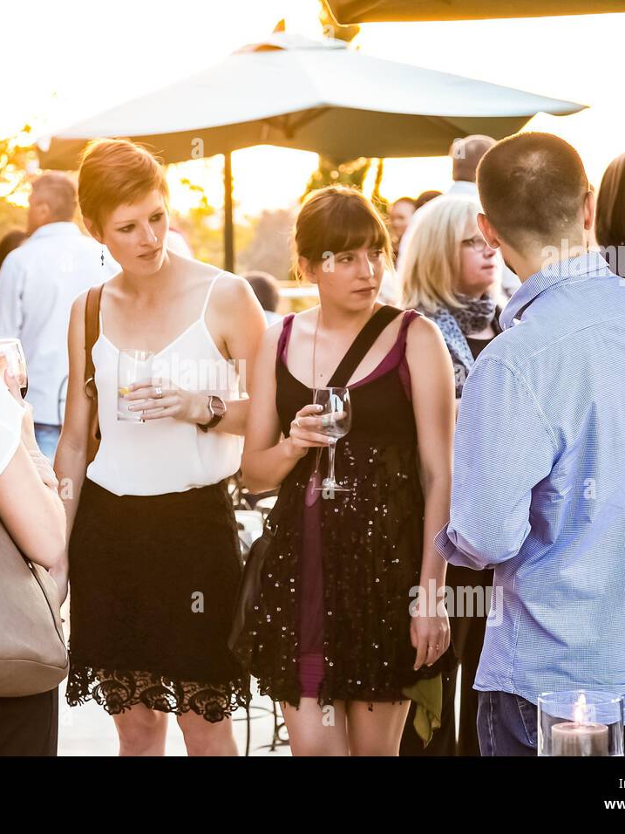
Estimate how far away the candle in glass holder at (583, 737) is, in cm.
181.2
